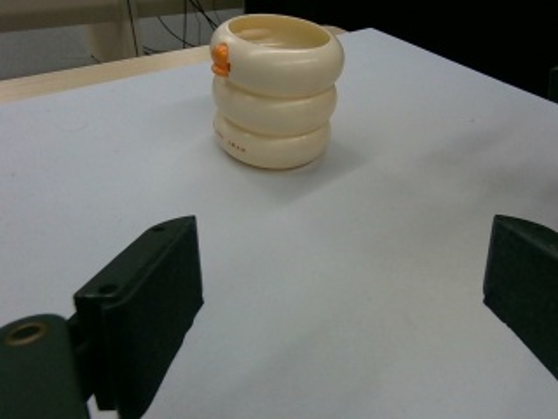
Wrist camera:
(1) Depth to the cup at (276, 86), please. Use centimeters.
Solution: Close to 26.9cm.
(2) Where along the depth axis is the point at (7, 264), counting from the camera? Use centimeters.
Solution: Looks like 24.4cm.
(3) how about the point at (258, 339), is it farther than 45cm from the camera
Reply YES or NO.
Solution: NO.
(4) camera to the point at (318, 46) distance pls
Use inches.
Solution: Estimated at 11.8in.
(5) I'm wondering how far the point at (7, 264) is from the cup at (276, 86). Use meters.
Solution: I get 0.203m.
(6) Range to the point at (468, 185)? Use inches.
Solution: I'd say 13.1in.
